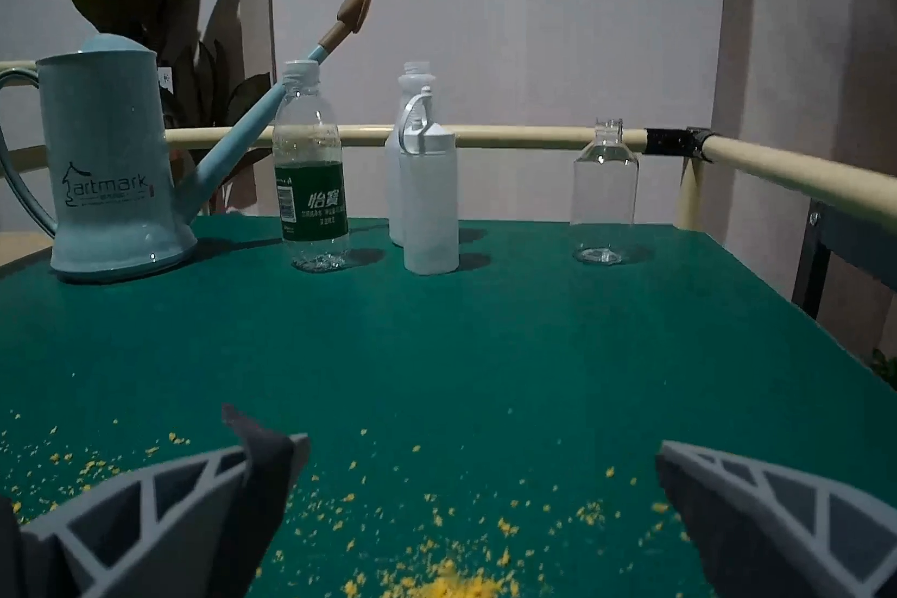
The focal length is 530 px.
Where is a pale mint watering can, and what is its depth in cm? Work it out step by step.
Position in the image: (121, 224)
Edge pixels: (106, 34), (189, 255)
Apparent size = √((189 - 106)² + (255 - 34)²) = 236 px
Real size ≈ 21.7 cm
Depth = focal length · real size / apparent size = 530 · 21.7 / 236 = 48.7 cm
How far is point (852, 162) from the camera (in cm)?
156.4
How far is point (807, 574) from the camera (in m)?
0.065
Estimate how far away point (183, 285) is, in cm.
44.8
